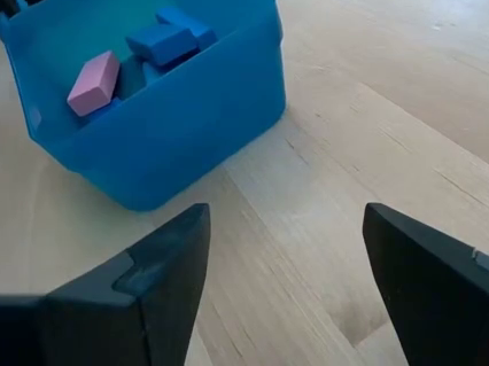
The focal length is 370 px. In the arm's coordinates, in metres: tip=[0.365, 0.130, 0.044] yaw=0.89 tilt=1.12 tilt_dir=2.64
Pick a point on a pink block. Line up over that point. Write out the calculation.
Pink block: pixel (93, 83)
Going straight down, the gripper lands at: (330, 291)
Offset right in the image ≈ -0.130 m
Offset up in the image ≈ 0.139 m
Image right, in the arm's axes = (cos(yaw), sin(yaw)) = (cos(0.89), sin(0.89)) = (0.629, 0.777)
Image up, in the arm's axes = (-sin(yaw), cos(yaw)) = (-0.777, 0.629)
Move = offset right * image right + offset up * image up = -0.130 * (0.629, 0.777) + 0.139 * (-0.777, 0.629) = (-0.190, -0.014) m
Goal = tip + move = (0.365, 0.130) + (-0.190, -0.014) = (0.175, 0.116) m
Length of the move = sqrt((-0.190)^2 + (-0.014)^2) = 0.191 m
Already lined up (within 0.02 m)? 0.191 >= 0.02, so no
